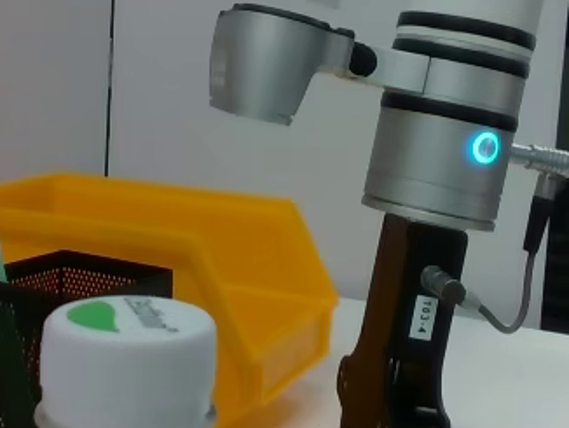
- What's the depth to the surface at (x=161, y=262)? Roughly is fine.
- 56 centimetres
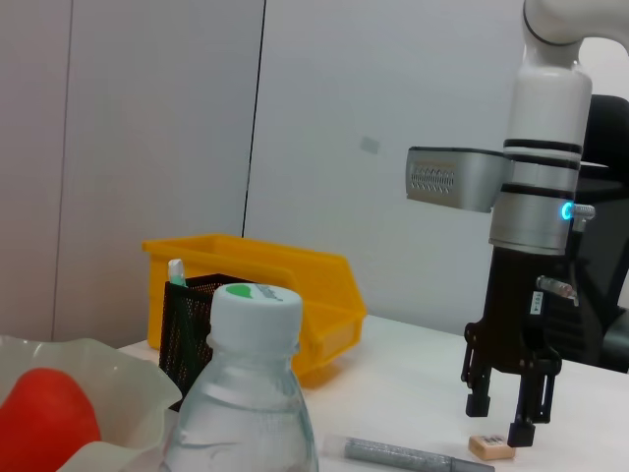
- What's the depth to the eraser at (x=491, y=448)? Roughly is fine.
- 49 centimetres
